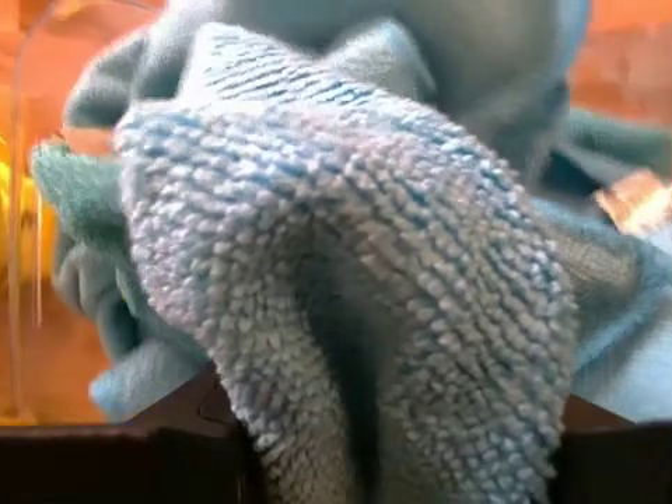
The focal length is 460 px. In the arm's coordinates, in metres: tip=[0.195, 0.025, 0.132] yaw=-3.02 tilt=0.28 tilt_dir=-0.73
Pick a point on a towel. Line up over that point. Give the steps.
Towel: pixel (343, 254)
Where the gripper would land: (353, 330)
Offset right in the picture: about 0.003 m
Offset up in the picture: about 0.026 m
Picture right, in the arm's axes = (cos(yaw), sin(yaw)) = (cos(-3.02), sin(-3.02)) = (-0.993, -0.121)
Picture up, in the arm's axes = (-sin(yaw), cos(yaw)) = (0.121, -0.993)
Move = offset right * picture right + offset up * picture up = 0.003 * (-0.993, -0.121) + 0.026 * (0.121, -0.993) = (0.000, -0.026) m
Goal = tip + move = (0.195, 0.025) + (0.000, -0.026) = (0.195, -0.001) m
Length of the move = sqrt(0.000^2 + (-0.026)^2) = 0.026 m
Lined up already (within 0.02 m)? 0.026 >= 0.02, so no
